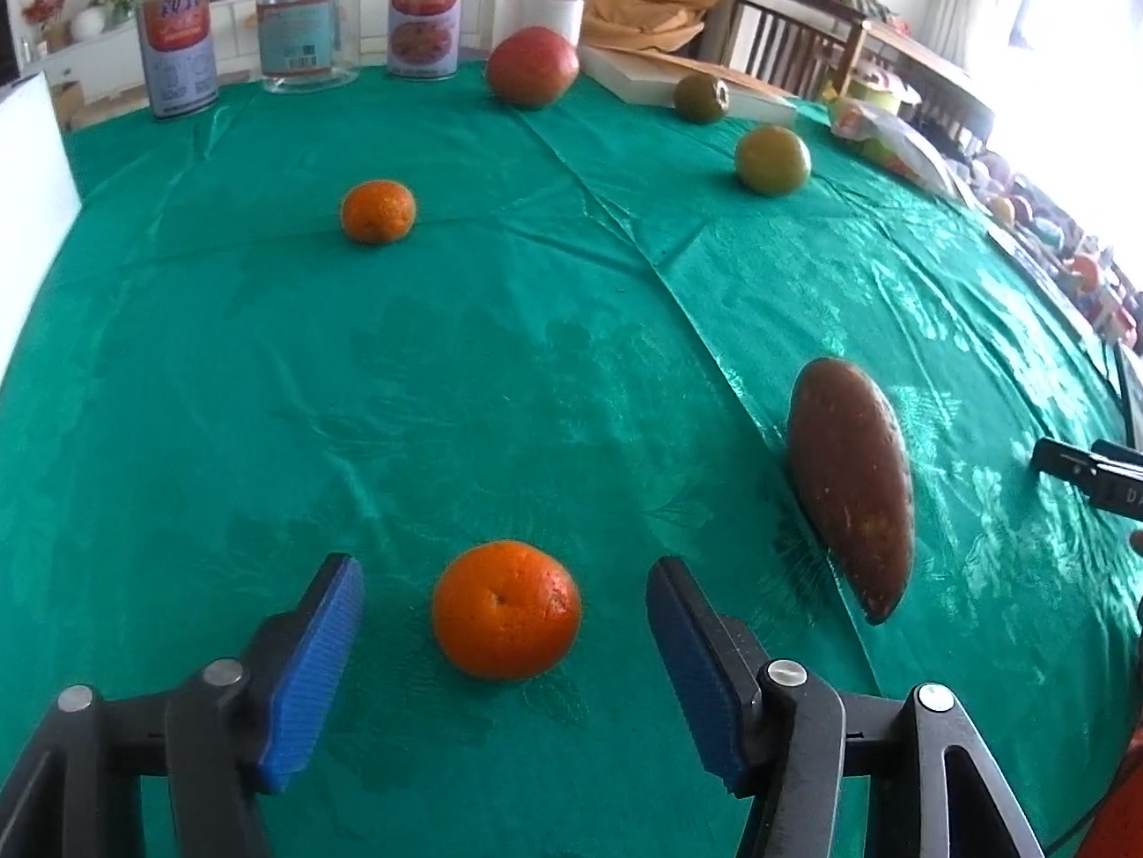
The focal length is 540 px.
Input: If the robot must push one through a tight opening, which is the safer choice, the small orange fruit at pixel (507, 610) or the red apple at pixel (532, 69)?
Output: the small orange fruit
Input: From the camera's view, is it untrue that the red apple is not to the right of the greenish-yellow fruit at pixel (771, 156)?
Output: no
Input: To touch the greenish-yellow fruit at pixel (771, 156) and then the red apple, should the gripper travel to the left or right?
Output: left
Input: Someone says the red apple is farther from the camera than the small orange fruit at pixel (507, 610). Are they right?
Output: yes
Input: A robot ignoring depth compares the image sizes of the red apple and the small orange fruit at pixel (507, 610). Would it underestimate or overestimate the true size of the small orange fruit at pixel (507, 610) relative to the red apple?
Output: overestimate
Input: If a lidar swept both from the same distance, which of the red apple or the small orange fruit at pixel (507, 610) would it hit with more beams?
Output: the red apple
